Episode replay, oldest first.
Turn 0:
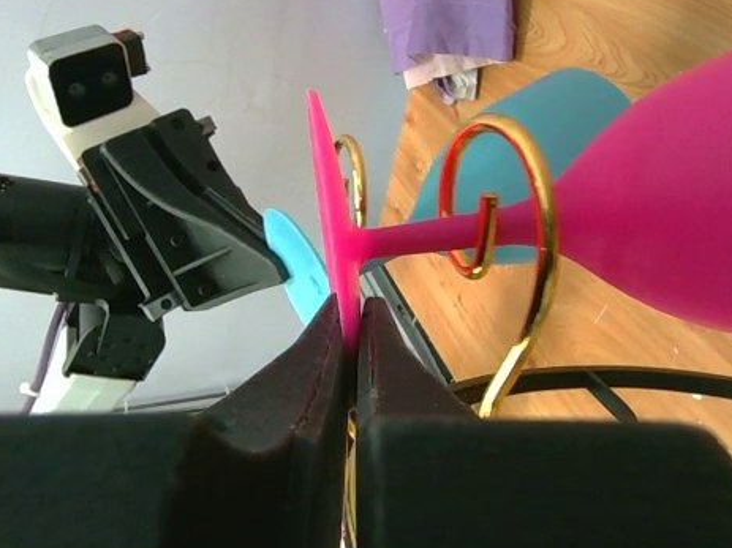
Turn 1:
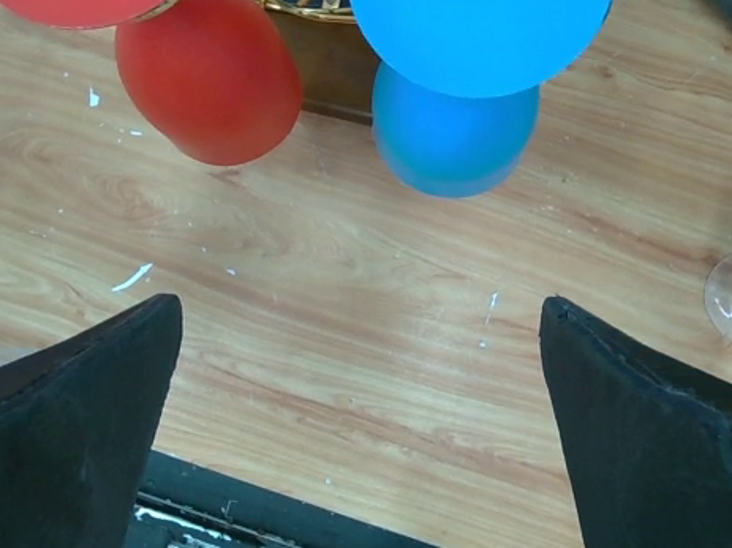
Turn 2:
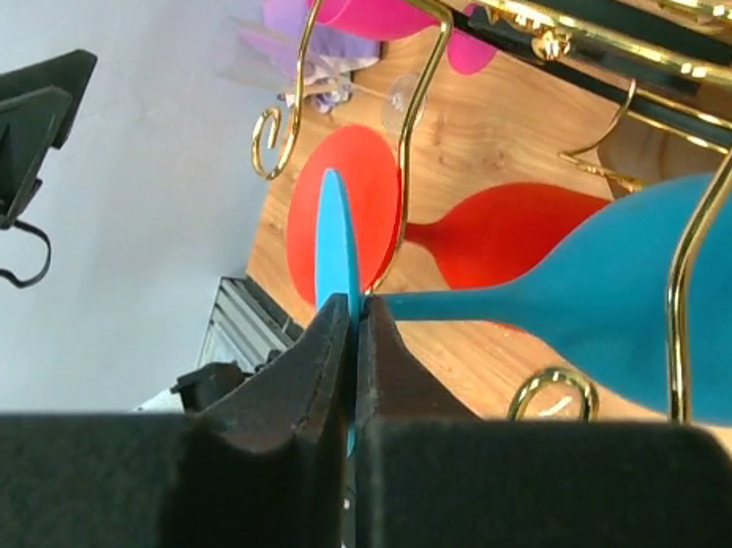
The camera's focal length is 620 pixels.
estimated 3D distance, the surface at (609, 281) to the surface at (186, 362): 37 inches
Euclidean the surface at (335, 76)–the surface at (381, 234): 22 inches
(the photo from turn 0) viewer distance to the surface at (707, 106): 5 inches
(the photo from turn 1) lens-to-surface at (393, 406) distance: 18 inches
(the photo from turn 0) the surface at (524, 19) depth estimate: 21 inches
